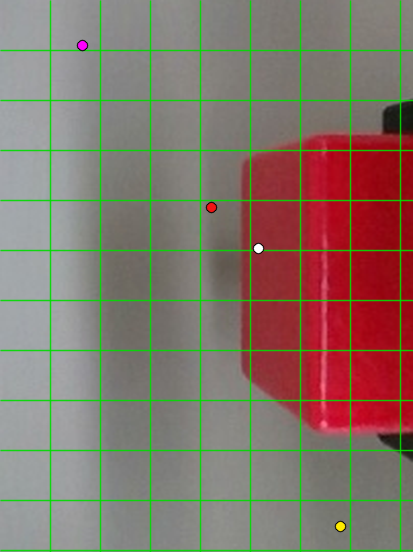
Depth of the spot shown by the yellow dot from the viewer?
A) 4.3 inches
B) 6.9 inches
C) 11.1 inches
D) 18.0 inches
C
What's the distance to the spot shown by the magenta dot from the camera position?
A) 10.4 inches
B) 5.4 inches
A
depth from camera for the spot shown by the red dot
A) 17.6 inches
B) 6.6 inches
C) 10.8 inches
C
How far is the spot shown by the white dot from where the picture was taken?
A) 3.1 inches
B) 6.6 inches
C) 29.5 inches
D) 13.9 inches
B
